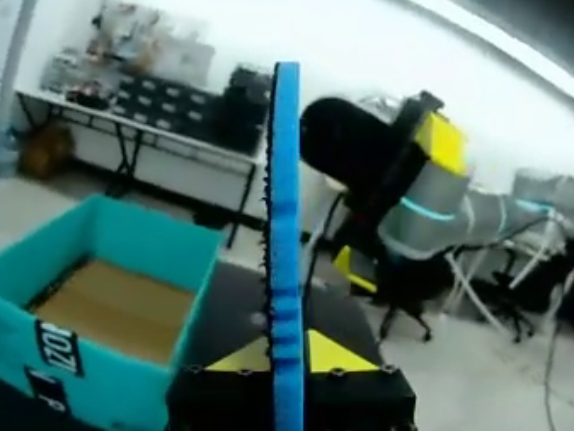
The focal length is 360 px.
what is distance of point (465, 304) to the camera 3.15 meters
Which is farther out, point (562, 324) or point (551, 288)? Point (562, 324)
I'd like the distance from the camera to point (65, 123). 3.05 meters
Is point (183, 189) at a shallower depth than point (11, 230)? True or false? False
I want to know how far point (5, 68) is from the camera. 2.23 meters
